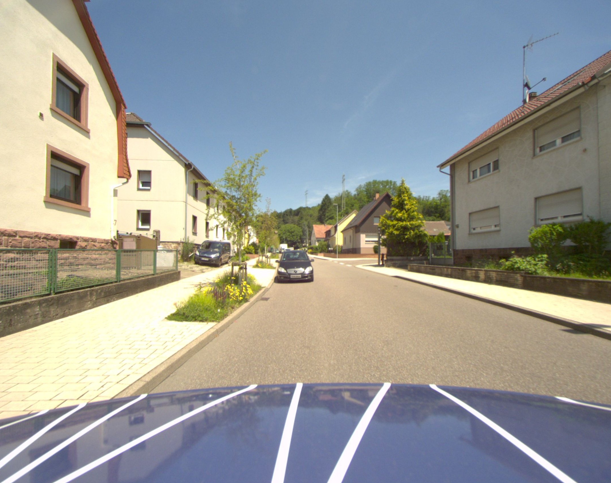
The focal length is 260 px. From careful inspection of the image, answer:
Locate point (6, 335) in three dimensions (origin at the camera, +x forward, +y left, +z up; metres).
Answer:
(3.94, 4.74, -1.48)

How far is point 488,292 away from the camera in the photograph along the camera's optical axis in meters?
8.85

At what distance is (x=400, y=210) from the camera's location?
20866 millimetres

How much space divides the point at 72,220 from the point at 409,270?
54.3ft

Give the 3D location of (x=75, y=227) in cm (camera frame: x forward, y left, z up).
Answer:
(872, 785, 46)

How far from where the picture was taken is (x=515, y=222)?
12812mm

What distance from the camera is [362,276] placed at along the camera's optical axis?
15.7 metres

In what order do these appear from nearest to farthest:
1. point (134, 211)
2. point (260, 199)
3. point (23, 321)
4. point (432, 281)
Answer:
point (23, 321) → point (260, 199) → point (432, 281) → point (134, 211)

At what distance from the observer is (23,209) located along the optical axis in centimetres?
693

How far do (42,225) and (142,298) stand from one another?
138 inches

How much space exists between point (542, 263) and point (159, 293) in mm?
13018

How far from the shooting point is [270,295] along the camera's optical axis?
9.70 m

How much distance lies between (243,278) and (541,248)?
10631 millimetres

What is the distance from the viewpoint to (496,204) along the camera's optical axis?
45.8 feet

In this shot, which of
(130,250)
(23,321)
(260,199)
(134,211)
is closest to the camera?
(23,321)

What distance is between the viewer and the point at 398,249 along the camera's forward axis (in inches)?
807

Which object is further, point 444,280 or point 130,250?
point 444,280

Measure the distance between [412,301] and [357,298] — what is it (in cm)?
172

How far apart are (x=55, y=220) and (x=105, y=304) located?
3.98 m

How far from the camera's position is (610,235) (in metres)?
9.06

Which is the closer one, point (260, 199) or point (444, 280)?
point (260, 199)

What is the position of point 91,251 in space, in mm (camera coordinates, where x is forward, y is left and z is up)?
(9412, 7900, -369)
